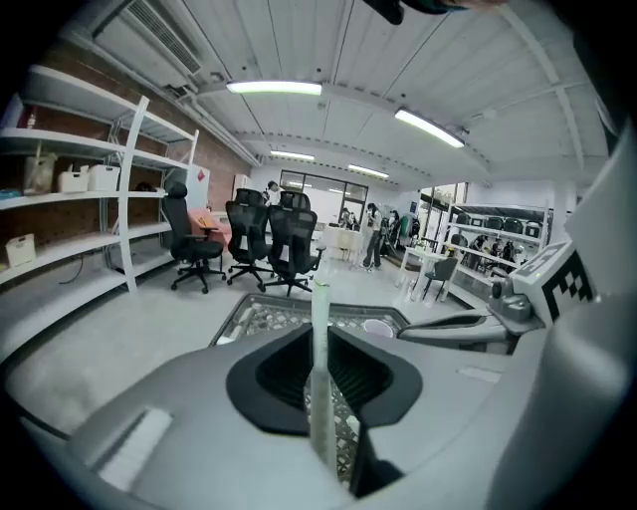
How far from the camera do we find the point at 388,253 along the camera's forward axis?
195.96 inches

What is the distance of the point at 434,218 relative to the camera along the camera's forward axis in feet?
15.61

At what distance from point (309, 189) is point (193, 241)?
160.59 inches

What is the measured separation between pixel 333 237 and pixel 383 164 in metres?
2.48

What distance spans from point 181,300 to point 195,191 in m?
1.69

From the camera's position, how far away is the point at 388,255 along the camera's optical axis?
493.0 centimetres

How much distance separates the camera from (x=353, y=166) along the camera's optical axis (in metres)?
3.75

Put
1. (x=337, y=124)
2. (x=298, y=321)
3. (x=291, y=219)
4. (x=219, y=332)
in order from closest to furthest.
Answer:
(x=219, y=332), (x=298, y=321), (x=291, y=219), (x=337, y=124)

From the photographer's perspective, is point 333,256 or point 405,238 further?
point 405,238

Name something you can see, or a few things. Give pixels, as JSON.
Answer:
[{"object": "straw", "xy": [318, 300]}]

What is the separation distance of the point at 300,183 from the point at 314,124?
2207mm

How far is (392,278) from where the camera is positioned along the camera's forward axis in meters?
3.06

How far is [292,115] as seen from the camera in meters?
2.32

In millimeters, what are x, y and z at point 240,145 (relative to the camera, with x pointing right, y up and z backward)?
(-1937, 2707, -3127)

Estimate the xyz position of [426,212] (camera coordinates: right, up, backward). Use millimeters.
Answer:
(4113, 1461, -4781)

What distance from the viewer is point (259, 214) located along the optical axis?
1.52 meters

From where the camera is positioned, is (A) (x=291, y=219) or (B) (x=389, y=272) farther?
(B) (x=389, y=272)

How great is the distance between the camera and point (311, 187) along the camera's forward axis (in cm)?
470.3
